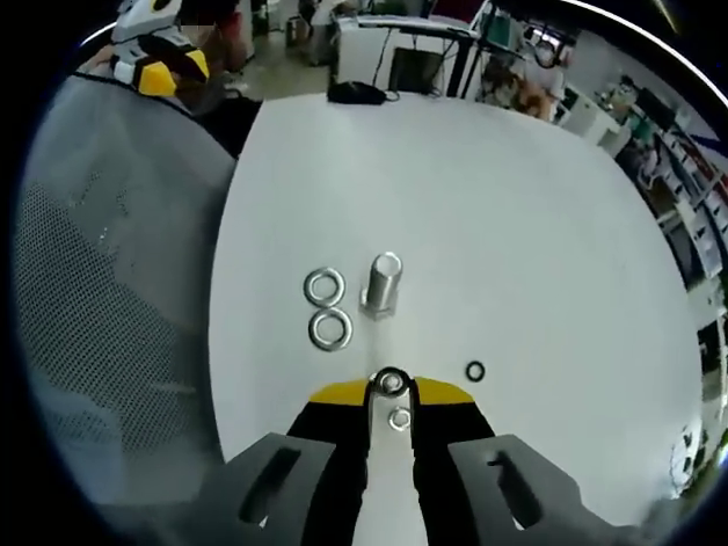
So which is further, pixel 257,305 or pixel 441,248? Return JSON.

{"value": "pixel 441,248"}

How far is pixel 410,312 away from pixel 216,166 (m)? Roughly is fine. Return JSON.

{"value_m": 0.31}

Kindly provide the distance between pixel 525,376 and pixel 438,203. Answer in m. Roughly is fine. Return JSON.

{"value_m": 0.21}

Given pixel 525,376 and pixel 216,166, return the one farther from the camera. Return JSON.

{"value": "pixel 216,166"}

Is pixel 438,203 nearer than 0.6 metres to the camera or not? Return JSON.

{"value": true}

